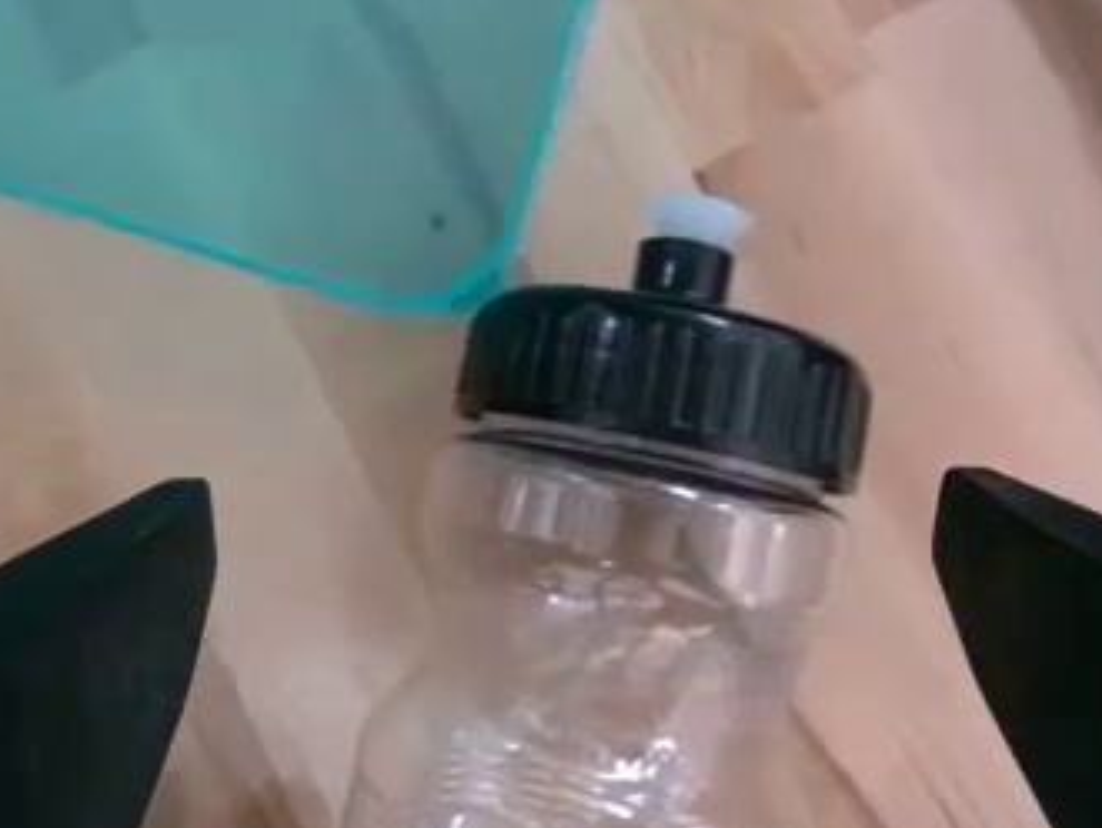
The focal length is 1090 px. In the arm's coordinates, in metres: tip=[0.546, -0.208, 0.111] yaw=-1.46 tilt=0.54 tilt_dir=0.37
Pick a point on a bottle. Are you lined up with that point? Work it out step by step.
Bottle: pixel (576, 822)
Spot straight below the gripper: (626, 534)
Error right in the image ≈ -0.007 m
Error up in the image ≈ -0.039 m
Image right, in the arm's axes = (cos(yaw), sin(yaw)) = (cos(-1.46), sin(-1.46)) = (0.111, -0.994)
Image up, in the arm's axes = (-sin(yaw), cos(yaw)) = (0.994, 0.111)
Move = error right × image right + error up × image up = -0.007 × (0.111, -0.994) + (-0.039) × (0.994, 0.111) = (-0.040, 0.003) m
Goal = tip + move = (0.546, -0.208) + (-0.040, 0.003) = (0.506, -0.205) m
Distance to move = √((-0.040)² + 0.003²) = 0.040 m
Lined up (within 0.02 m)? 0.040 ≥ 0.02, so no
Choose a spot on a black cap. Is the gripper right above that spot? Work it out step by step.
Black cap: pixel (632, 362)
Spot straight below the gripper: (626, 534)
Error right in the image ≈ 0.001 m
Error up in the image ≈ 0.025 m
Image right, in the arm's axes = (cos(yaw), sin(yaw)) = (cos(-1.46), sin(-1.46)) = (0.111, -0.994)
Image up, in the arm's axes = (-sin(yaw), cos(yaw)) = (0.994, 0.111)
Move = error right × image right + error up × image up = 0.001 × (0.111, -0.994) + 0.025 × (0.994, 0.111) = (0.025, 0.002) m
Goal = tip + move = (0.546, -0.208) + (0.025, 0.002) = (0.571, -0.206) m
Distance to move = √(0.025² + 0.002²) = 0.025 m
Lined up (within 0.02 m)? 0.025 ≥ 0.02, so no
